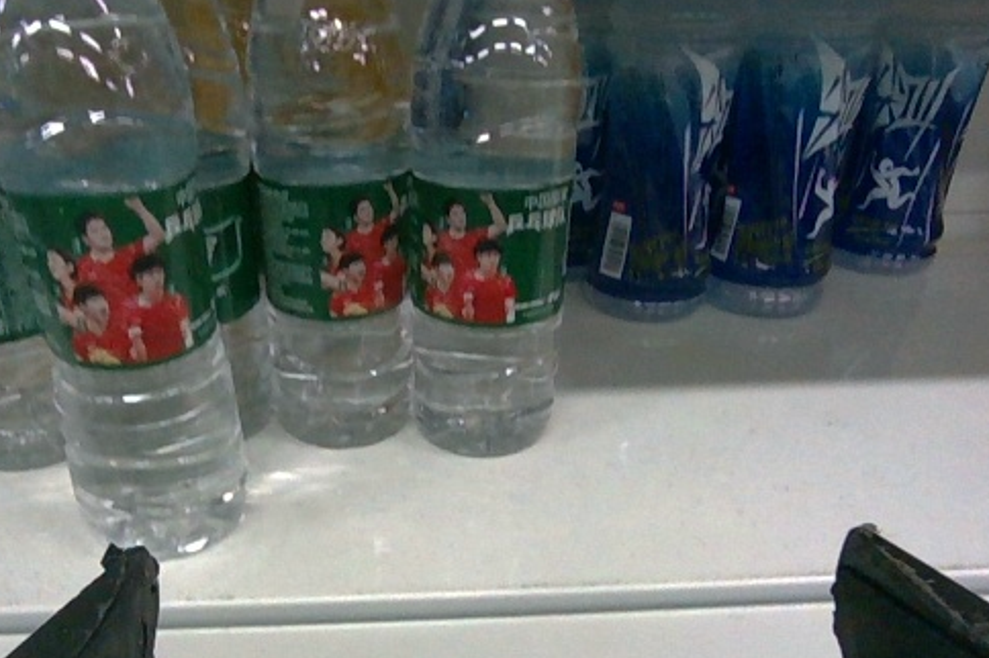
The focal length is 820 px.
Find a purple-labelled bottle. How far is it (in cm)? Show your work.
Location: (818, 7)
Endpoints: (739, 83), (861, 105)
Size in pixels = √((861 - 739)² + (105 - 83)²) = 124 px
Actual size ≈ 6.7 cm
Distance = focal length · actual size / size in pixels = 820 · 6.7 / 124 = 44.3 cm
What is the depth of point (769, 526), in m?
0.299
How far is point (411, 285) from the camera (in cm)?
32.8
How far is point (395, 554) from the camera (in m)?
0.287
